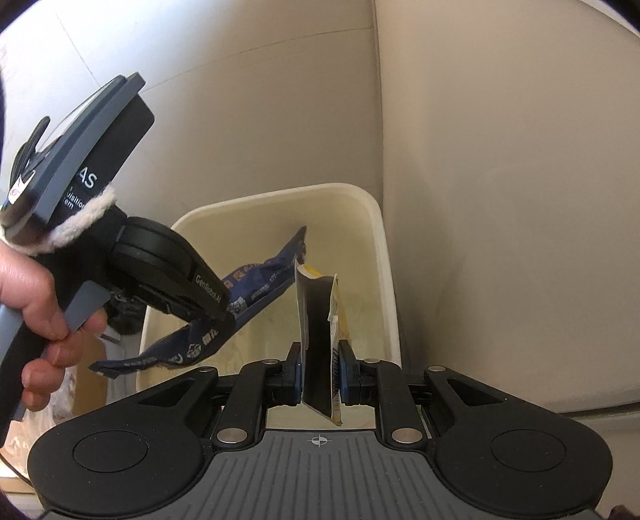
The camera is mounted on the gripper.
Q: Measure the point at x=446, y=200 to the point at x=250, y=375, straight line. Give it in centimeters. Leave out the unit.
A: 21.4
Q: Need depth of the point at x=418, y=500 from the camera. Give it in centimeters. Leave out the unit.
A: 3.8
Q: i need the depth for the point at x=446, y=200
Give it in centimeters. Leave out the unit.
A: 23.1
